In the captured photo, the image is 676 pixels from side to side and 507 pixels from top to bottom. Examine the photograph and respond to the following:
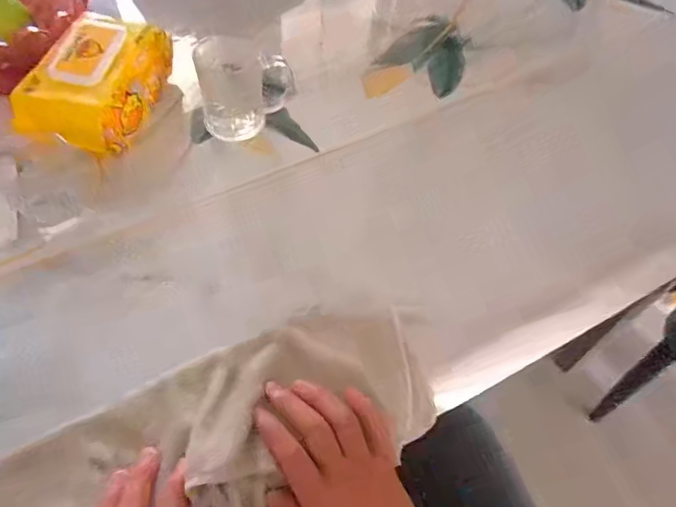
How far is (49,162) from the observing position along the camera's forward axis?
1.505ft

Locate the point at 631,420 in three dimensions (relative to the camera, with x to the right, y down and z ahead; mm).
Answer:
(572, 328, 1010)

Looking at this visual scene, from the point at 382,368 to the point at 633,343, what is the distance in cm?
97.0

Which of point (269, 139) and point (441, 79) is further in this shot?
point (441, 79)

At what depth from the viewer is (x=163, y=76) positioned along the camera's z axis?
578 mm

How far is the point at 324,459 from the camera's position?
35.4 cm

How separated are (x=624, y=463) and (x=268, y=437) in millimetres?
978

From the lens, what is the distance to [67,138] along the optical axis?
47.4 centimetres

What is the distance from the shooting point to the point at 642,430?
994 mm

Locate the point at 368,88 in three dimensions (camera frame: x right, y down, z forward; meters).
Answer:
(0.039, -0.214, 0.642)

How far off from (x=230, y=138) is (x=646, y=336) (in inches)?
39.84

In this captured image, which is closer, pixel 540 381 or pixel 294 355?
pixel 294 355

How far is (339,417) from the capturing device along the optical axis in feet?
1.198

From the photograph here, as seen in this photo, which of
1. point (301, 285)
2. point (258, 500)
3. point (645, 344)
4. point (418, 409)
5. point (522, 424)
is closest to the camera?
point (258, 500)

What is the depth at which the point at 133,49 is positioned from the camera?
52.5 centimetres

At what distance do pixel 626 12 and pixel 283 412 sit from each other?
0.765 m

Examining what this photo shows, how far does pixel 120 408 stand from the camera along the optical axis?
36.1cm

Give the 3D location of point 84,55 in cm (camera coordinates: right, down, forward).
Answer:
(-27.3, -21.3, 50.7)

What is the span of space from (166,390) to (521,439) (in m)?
1.083

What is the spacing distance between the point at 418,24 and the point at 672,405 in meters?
0.808

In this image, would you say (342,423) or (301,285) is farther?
(301,285)

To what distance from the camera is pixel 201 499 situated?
330 mm

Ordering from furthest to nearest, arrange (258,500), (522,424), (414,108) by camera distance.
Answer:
(522,424)
(414,108)
(258,500)
